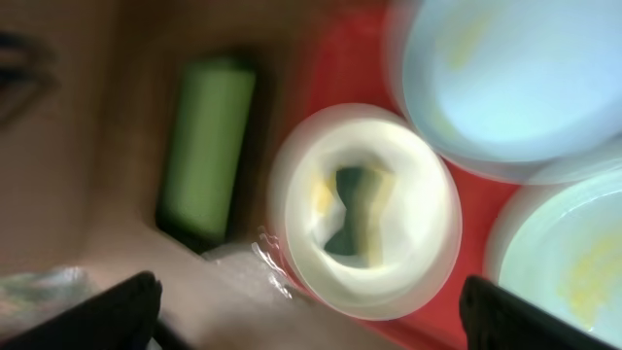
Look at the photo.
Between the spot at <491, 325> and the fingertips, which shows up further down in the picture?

The spot at <491, 325>.

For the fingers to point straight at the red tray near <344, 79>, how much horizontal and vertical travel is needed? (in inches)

Right by 1.4 inches, up by 0.9 inches.

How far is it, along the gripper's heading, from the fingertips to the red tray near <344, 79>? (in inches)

About 10.7 inches.

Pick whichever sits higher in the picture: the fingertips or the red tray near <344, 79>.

The red tray near <344, 79>.

